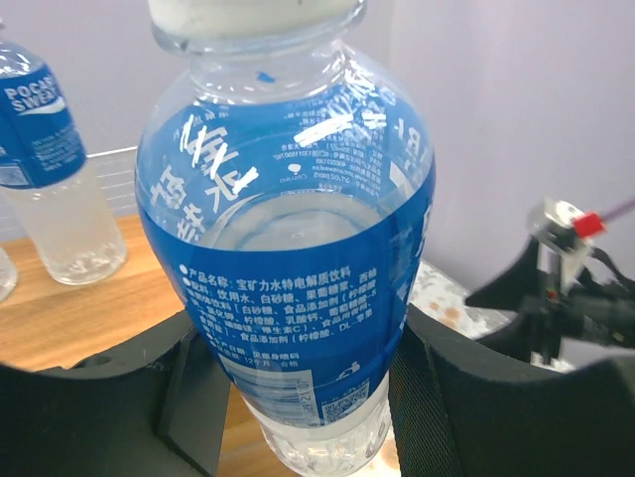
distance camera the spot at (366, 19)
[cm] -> about 75.1 centimeters
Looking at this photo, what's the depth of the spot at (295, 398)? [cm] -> about 8.5 centimeters
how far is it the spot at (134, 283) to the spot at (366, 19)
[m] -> about 0.684 meters
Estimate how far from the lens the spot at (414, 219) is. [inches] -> about 2.5 inches
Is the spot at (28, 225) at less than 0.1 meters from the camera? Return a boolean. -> false
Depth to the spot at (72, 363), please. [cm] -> about 26.4 centimeters
